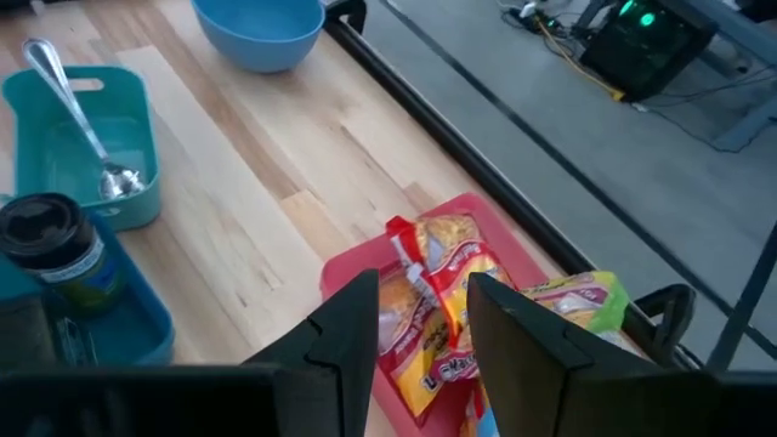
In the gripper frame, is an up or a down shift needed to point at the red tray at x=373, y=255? down
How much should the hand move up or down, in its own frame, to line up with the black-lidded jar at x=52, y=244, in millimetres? 39 millimetres down
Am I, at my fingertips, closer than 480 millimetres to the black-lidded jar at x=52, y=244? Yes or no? yes
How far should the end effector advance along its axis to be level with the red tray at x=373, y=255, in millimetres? about 210 millimetres
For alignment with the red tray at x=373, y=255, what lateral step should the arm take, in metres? 0.024 metres left
